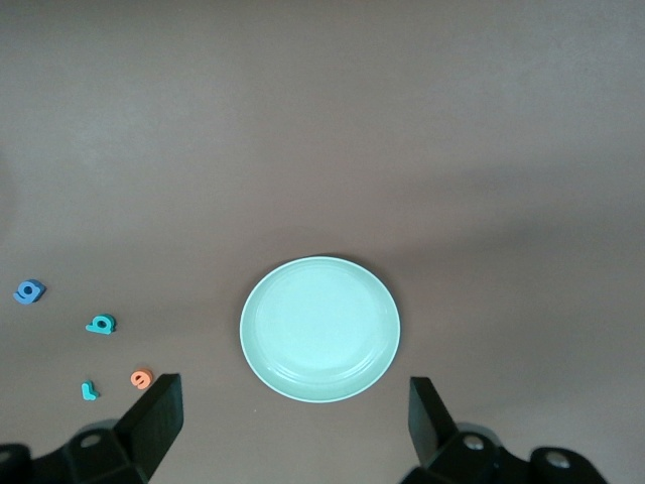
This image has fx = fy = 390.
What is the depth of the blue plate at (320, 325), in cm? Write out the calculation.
Actual span ≈ 19.8 cm
Opposite edges: (240, 329), (399, 329)
Span in pixels = 399 - 240 = 159 px
Distance from the camera = focal length · actual span / span in pixels = 390 · 19.8 / 159 = 48.6 cm
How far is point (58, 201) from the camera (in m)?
0.463
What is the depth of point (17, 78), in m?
0.428
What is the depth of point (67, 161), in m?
0.452
